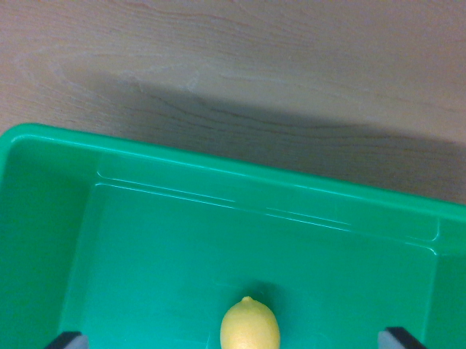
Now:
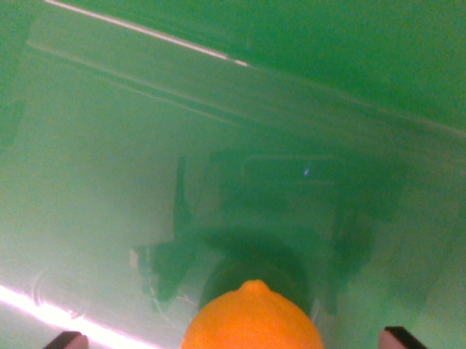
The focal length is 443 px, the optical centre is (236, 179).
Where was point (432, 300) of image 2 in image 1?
[322, 296]
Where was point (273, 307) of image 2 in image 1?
[254, 306]
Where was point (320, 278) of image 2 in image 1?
[275, 293]
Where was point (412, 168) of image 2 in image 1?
[305, 241]
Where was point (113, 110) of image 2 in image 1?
[179, 234]
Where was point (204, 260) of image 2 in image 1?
[224, 293]
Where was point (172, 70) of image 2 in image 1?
[201, 214]
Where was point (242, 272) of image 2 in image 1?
[241, 295]
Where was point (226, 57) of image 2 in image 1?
[222, 206]
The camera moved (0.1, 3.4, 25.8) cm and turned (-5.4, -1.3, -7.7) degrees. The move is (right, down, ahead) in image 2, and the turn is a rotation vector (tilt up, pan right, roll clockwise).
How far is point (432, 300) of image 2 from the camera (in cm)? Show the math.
In image 1: (322, 296)
Lens distortion: small
With the camera's turn undone = (322, 296) rotated by (5.4, 1.3, 7.7) degrees = (317, 264)
Disparity in x = 317 - 432 = -115 px
Pixels from centre = 317 - 236 = 81 px
Depth = (focal length × move right - pixels from centre × move ahead) / disparity = (443 × 0.1 - 81 × 25.8) / (-115) = (44.3 - 2089.8) / (-115) = -2045.5 / (-115) = 17.8 cm
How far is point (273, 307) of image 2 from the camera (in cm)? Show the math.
In image 1: (254, 306)
Lens distortion: small
With the camera's turn undone = (254, 306) rotated by (5.4, 1.3, 7.7) degrees = (249, 264)
Disparity in y = 264 - 307 = -43 px
Pixels from centre = 264 - 179 = 85 px
Depth = (focal length × move down - pixels from centre × move ahead) / disparity = (443 × 3.4 - 85 × 25.8) / (-43) = (1506.2 - 2193) / (-43) = -686.8 / (-43) = 16.0 cm
